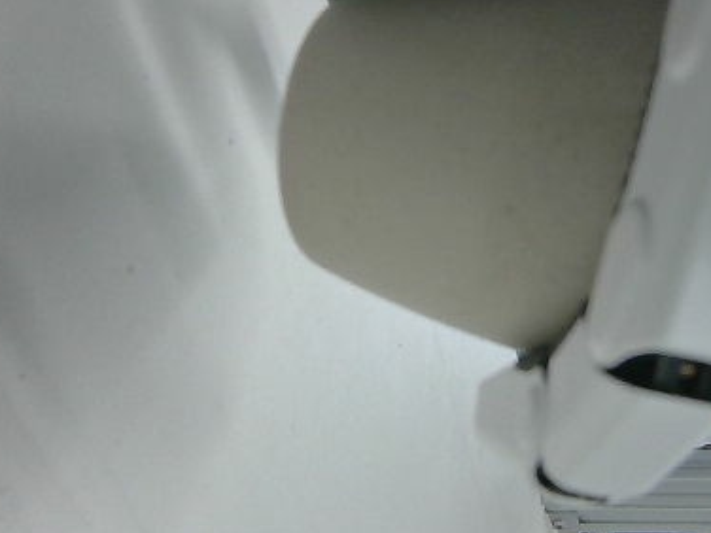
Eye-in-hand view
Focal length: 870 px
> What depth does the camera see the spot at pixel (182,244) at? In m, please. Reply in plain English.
The spot at pixel (182,244) sits 0.246 meters from the camera.
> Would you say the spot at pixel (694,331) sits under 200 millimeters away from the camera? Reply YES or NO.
YES.
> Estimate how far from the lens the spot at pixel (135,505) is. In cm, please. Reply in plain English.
The spot at pixel (135,505) lies at roughly 22.4 centimeters from the camera.
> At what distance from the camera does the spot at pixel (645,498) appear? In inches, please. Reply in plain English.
The z-distance from the camera to the spot at pixel (645,498) is 26.0 inches.
